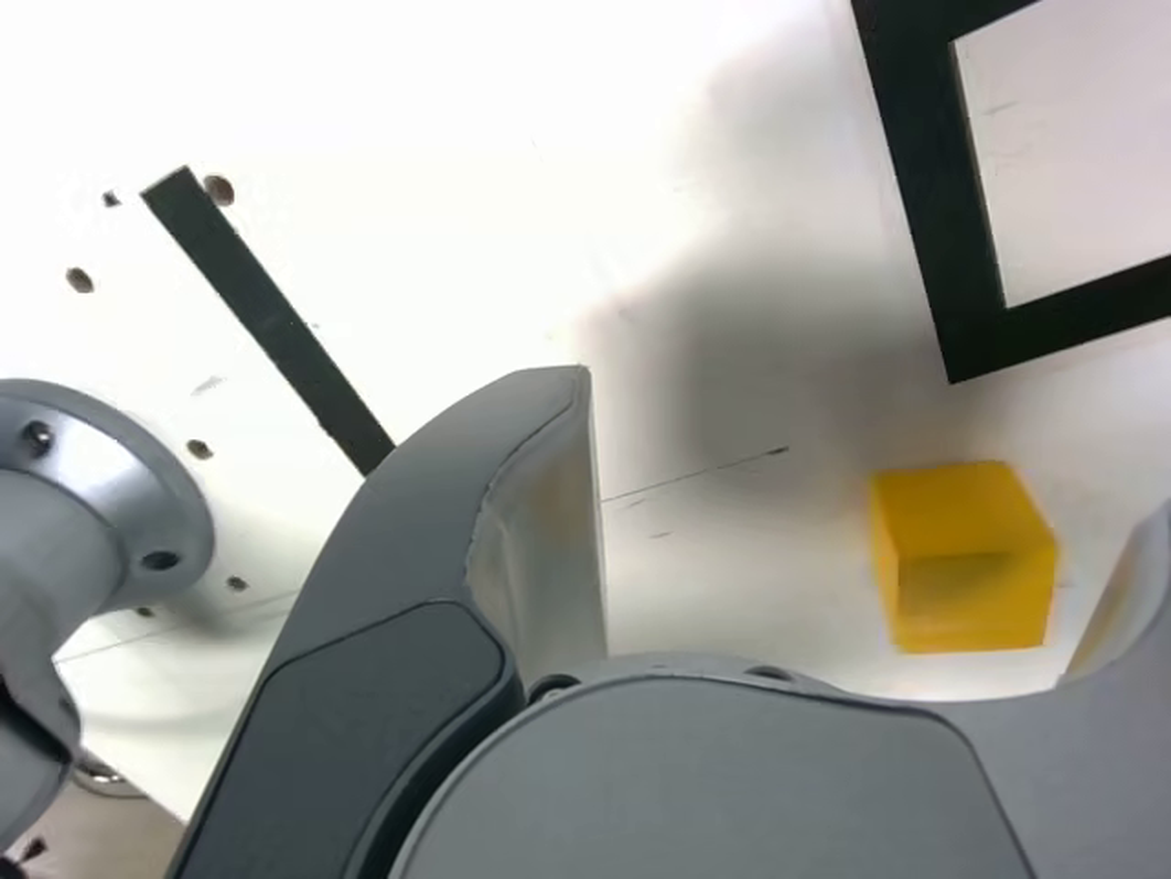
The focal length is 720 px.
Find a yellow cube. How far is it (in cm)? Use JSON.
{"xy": [965, 550], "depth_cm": 19.1}
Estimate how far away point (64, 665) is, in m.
0.354
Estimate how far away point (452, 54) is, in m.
0.174
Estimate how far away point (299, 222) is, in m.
0.204
